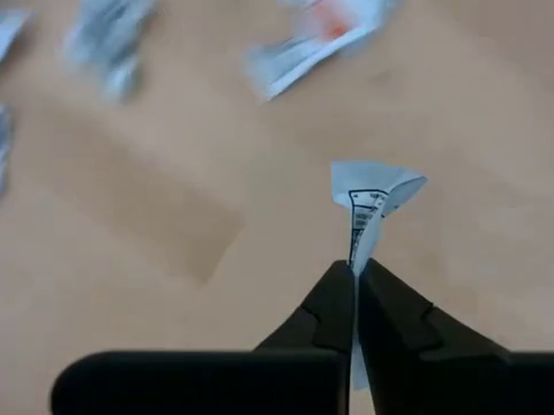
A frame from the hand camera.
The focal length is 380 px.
Question: What depth would a depth sensor at the camera report for the white sachet at (358, 256)? [centimeters] Tell me briefly.
Answer: Around 10.1 centimetres.

Question: Give me the depth of the spot at (50, 87). [centimeters] Answer in a sentence.
Answer: The depth is 20.2 centimetres.

Question: how far the white sachet at (358, 256) from the spot at (200, 348)
[centimeters] Answer in a sentence.
Answer: They're about 15.5 centimetres apart.

